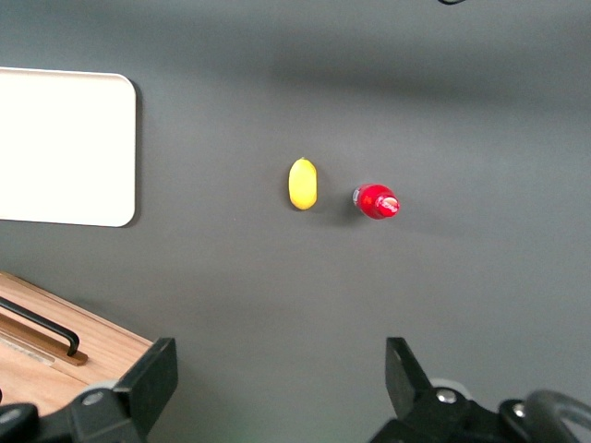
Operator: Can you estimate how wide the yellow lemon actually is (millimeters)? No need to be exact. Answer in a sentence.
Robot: I'd put it at 47 mm.
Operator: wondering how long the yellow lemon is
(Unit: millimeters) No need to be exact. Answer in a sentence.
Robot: It's about 87 mm long.
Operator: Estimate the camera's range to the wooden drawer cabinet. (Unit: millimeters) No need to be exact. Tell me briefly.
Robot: About 512 mm.
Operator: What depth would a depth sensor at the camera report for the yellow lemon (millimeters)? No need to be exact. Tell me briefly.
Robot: Roughly 576 mm from the viewpoint.
